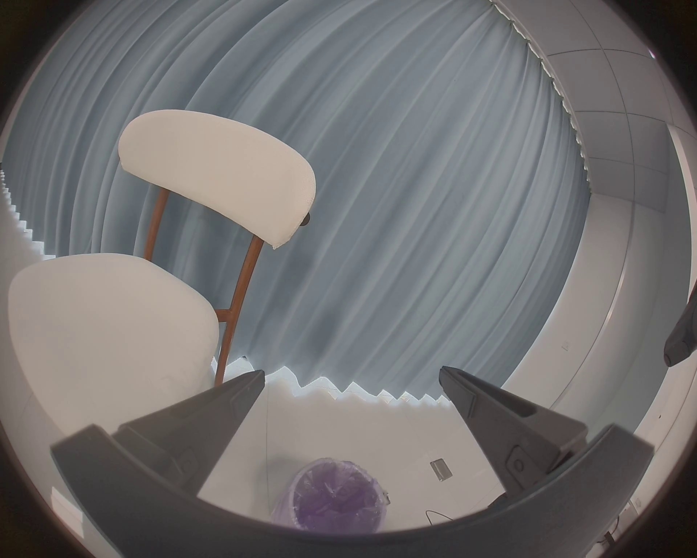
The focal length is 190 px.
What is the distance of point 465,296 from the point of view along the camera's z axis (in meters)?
0.841

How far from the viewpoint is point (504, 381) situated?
140.7 centimetres

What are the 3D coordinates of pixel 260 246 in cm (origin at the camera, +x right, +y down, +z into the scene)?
(-19.0, -7.2, 38.0)

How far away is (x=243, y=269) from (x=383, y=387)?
2.949 feet

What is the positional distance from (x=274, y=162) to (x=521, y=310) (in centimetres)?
161.3

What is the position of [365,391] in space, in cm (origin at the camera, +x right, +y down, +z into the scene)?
(9.6, 62.6, 95.7)

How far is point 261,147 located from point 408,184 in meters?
0.497

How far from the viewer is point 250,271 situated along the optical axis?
38.4 centimetres

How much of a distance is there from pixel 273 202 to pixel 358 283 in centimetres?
42.9

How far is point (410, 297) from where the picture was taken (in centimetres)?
74.2

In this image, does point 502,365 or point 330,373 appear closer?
point 330,373

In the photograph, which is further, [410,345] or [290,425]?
[410,345]

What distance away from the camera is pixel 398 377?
3.106 ft

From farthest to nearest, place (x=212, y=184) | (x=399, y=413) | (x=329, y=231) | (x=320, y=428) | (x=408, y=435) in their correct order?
(x=399, y=413) → (x=408, y=435) → (x=320, y=428) → (x=329, y=231) → (x=212, y=184)

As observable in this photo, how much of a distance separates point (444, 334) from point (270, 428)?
900 mm

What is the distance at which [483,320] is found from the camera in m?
0.949

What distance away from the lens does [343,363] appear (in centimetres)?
84.5

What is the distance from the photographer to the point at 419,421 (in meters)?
0.925

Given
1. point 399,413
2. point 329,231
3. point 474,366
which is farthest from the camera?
point 474,366

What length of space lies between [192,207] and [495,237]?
122.2 centimetres

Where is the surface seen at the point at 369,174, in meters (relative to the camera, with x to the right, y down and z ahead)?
(0.061, -0.314, 0.511)

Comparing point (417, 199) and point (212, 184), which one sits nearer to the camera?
point (212, 184)

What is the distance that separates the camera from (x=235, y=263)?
0.521m
